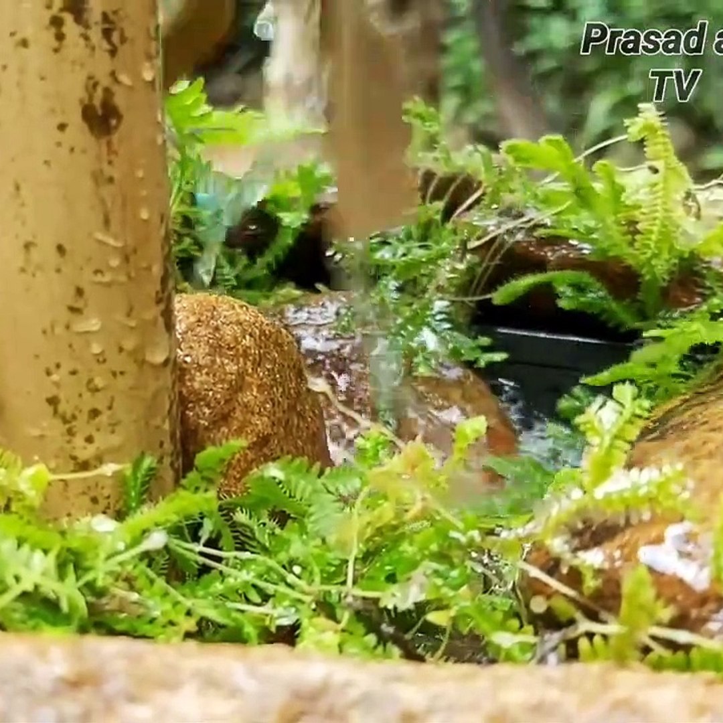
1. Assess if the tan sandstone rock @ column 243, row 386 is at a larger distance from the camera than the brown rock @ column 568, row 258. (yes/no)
No
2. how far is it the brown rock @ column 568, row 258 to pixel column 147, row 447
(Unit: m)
0.326 m
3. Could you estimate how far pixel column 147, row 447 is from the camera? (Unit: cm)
56.9 cm
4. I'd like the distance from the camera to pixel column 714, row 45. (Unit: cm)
86.5 cm
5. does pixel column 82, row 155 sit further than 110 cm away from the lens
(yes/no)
No
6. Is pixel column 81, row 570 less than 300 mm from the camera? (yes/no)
No
